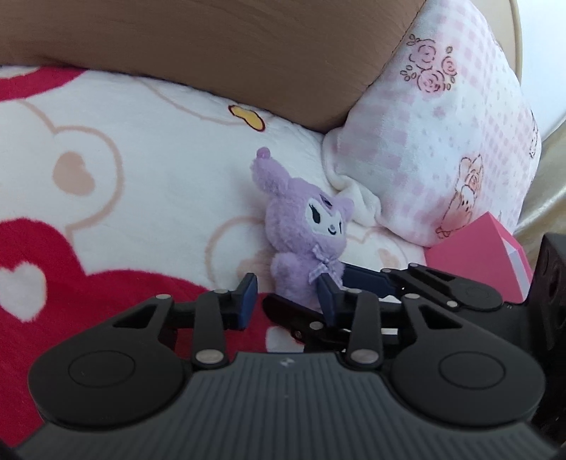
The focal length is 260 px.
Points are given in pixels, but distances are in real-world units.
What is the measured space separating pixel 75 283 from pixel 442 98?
1.218 feet

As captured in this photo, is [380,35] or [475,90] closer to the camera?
[380,35]

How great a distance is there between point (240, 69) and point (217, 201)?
13.0cm

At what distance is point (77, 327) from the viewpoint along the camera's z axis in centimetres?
9.1

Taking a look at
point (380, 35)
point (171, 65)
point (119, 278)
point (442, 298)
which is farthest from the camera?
point (380, 35)

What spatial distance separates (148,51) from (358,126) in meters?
0.219

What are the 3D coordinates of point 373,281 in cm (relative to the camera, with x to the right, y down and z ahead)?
(6.2, 4.5, 17.8)

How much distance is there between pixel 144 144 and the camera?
6.47 inches

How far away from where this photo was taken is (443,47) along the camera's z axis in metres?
0.223

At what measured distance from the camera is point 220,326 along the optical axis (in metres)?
0.078

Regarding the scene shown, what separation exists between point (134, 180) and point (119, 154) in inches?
0.96

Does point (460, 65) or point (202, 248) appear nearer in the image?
point (202, 248)

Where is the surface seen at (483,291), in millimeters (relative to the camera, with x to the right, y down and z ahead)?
(137, 51, 140)

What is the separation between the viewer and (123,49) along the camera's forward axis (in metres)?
0.157

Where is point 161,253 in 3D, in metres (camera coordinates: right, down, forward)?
(-0.071, 0.021, 0.139)

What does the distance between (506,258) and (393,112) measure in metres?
0.207

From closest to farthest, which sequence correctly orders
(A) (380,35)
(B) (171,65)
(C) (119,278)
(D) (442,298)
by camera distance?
1. (C) (119,278)
2. (D) (442,298)
3. (B) (171,65)
4. (A) (380,35)

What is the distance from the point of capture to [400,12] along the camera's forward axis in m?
0.196

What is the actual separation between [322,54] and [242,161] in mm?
132

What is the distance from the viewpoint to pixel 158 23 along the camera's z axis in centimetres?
15.0

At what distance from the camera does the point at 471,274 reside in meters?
0.252

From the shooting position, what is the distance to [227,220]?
0.582 ft
